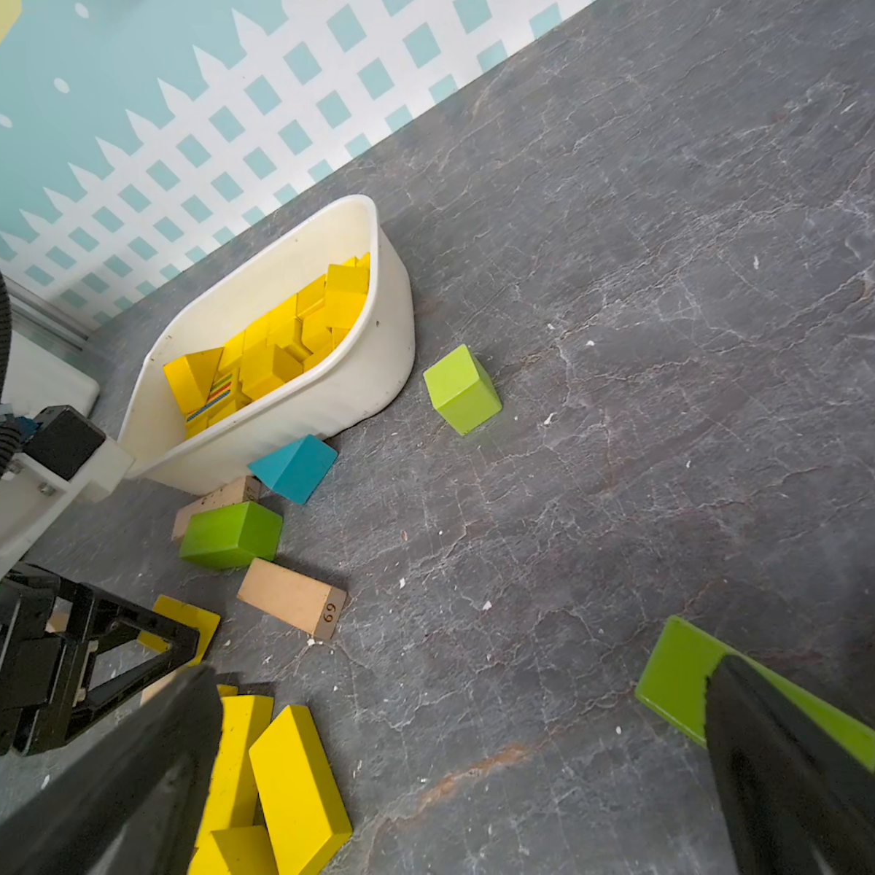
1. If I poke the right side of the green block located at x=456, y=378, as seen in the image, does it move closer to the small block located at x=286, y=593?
yes
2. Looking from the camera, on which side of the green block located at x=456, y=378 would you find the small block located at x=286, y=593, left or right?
left
